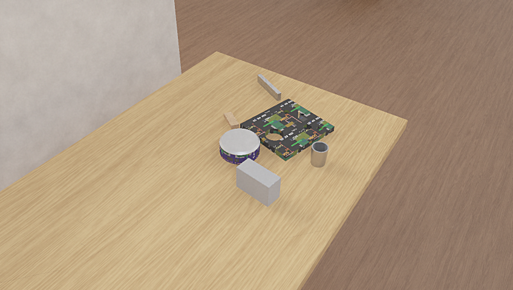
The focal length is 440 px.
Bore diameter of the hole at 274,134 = 0.041 m
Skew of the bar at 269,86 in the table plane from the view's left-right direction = 60 degrees
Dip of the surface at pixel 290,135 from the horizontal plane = 0 degrees
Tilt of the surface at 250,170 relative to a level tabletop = 1 degree
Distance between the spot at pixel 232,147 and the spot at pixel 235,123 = 0.113 m
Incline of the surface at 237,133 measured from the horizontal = 0 degrees
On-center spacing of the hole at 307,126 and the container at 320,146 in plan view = 0.104 m
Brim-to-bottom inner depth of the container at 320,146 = 0.041 m
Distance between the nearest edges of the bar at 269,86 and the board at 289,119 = 0.020 m
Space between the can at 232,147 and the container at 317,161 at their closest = 0.107 m
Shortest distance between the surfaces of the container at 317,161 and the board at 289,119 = 0.031 m
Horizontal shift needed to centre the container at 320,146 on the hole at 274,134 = 0.116 m
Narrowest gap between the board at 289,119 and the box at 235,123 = 0.004 m
